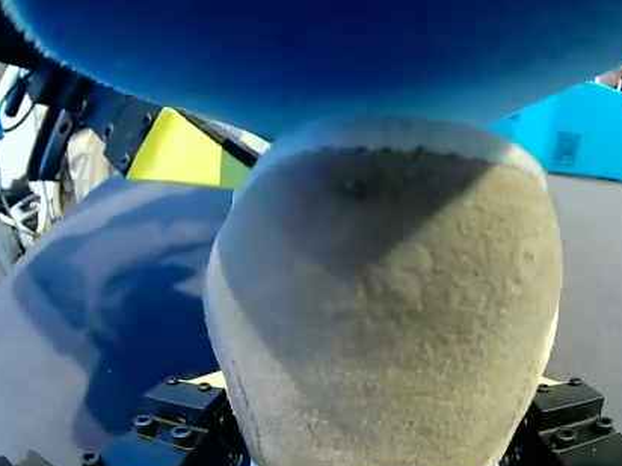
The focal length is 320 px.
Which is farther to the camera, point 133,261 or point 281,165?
point 133,261

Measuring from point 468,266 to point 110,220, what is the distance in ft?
1.180

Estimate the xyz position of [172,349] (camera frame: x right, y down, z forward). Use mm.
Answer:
(-80, 62, 157)

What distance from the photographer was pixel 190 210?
0.299 metres

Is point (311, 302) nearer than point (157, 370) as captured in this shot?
Yes

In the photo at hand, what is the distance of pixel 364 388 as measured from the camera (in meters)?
0.050

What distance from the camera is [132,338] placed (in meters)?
0.165

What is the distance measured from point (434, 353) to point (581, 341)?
153mm

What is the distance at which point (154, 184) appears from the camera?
14.83 inches

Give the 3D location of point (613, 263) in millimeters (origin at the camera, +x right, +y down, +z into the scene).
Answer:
(242, 22, 169)

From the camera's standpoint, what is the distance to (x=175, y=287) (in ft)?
0.662

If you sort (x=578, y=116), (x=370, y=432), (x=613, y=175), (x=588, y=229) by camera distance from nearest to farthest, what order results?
(x=370, y=432) → (x=588, y=229) → (x=578, y=116) → (x=613, y=175)

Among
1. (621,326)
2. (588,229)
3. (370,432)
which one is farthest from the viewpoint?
(588,229)

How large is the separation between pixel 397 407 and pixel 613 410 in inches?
5.63

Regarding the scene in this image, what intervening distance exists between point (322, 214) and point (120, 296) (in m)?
0.207

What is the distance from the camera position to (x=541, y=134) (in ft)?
1.046

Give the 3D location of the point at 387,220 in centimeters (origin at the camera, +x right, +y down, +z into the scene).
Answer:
(1.3, -0.2, 5.3)

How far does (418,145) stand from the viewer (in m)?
0.055

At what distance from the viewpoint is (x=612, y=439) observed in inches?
1.37

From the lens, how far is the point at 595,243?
194 mm

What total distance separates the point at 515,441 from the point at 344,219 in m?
0.076

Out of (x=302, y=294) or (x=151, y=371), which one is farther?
(x=151, y=371)
